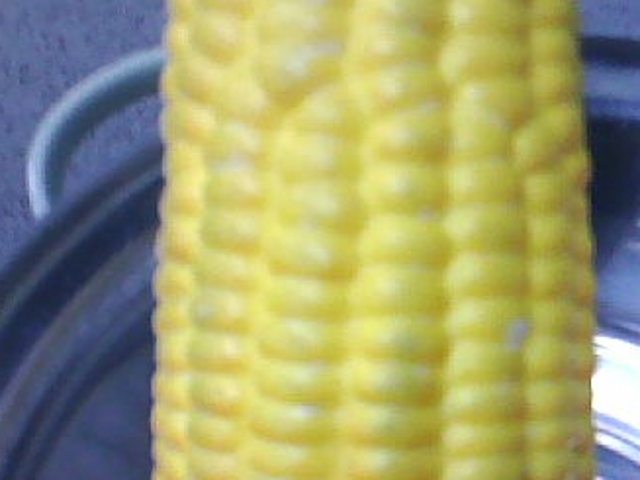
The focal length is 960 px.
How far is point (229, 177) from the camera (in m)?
0.088
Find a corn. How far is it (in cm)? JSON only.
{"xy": [372, 416], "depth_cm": 8.4}
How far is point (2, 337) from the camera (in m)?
0.183
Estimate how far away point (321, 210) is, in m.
0.084
